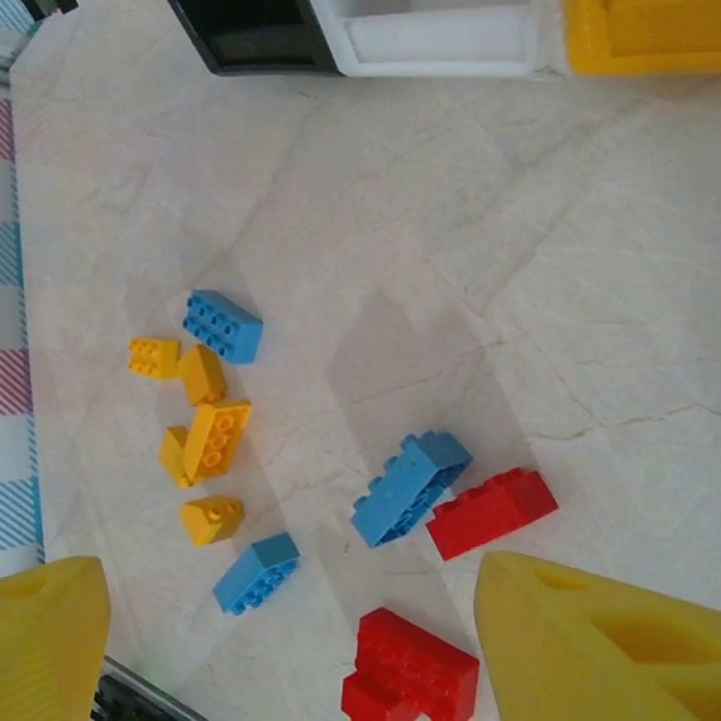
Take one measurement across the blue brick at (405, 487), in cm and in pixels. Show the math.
Actual size ~ 7.0 cm
Endpoints: (363, 537), (451, 434)
Size in pixels = sqrt((451 - 363)**2 + (537 - 434)**2) = 135 px
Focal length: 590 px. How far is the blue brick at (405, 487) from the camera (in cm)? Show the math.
Depth = focal length * actual size / size in pixels = 590 * 7.0 / 135 = 30.6 cm
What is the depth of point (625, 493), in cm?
24.2
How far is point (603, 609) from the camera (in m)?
0.070
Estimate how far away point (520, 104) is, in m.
0.267
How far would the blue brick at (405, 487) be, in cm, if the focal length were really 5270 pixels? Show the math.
Depth = focal length * actual size / size in pixels = 5270 * 7.0 / 135 = 273.3 cm
